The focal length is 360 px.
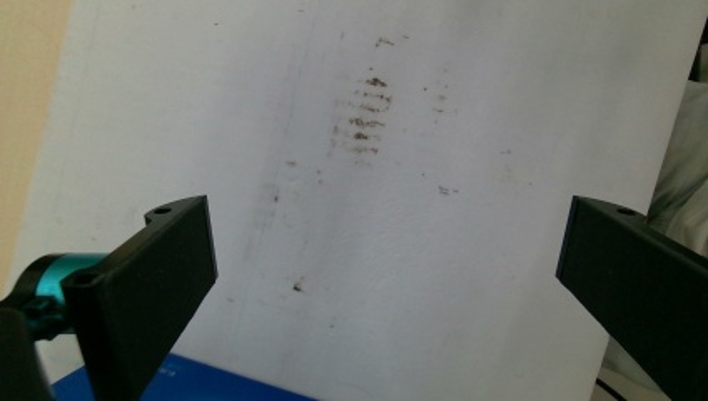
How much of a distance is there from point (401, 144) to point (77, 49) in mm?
286

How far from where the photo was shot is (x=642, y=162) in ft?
0.95

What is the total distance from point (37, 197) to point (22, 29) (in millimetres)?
152

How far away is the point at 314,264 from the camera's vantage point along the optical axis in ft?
0.98

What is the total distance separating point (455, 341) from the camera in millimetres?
294

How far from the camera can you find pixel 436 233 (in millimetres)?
294

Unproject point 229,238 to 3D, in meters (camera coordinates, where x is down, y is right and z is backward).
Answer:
(0.032, -0.102, -0.300)

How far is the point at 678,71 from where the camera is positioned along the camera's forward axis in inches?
11.30

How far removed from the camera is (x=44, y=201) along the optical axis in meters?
0.31

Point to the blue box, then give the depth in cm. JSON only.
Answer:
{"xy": [217, 385], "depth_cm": 28.2}

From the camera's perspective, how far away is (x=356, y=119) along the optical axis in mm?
296

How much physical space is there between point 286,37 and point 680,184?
451mm

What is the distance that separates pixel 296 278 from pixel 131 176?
6.46 inches

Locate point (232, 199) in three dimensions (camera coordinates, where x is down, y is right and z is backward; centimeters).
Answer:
(0.0, -9.9, -30.0)

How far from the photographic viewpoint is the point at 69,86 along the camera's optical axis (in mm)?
305
